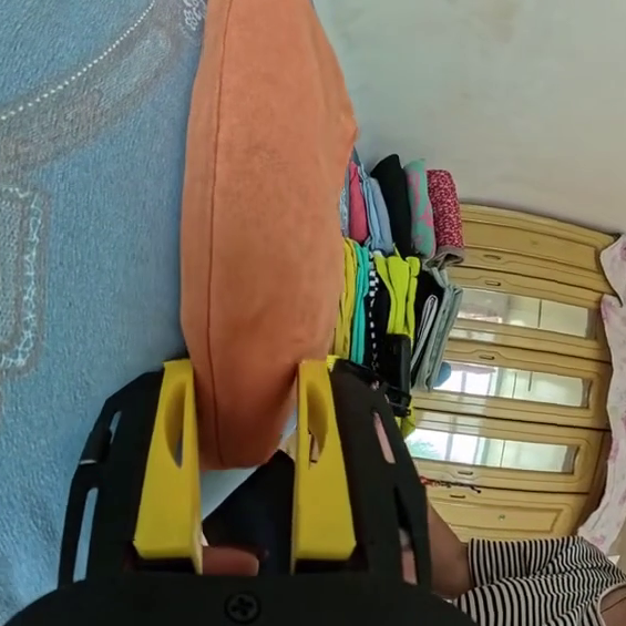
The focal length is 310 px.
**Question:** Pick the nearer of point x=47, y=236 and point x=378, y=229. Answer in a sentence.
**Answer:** Out of point x=47, y=236 and point x=378, y=229, closest to the camera is point x=47, y=236.

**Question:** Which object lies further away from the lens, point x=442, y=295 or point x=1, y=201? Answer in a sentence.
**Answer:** As for point x=442, y=295 and point x=1, y=201, the farther away is point x=442, y=295.

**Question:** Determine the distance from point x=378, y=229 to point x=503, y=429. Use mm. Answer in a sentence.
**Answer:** As the crow flies, point x=378, y=229 to point x=503, y=429 is 1279 mm.

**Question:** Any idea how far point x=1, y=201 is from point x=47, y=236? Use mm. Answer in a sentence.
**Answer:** The distance of point x=1, y=201 from point x=47, y=236 is about 22 mm.

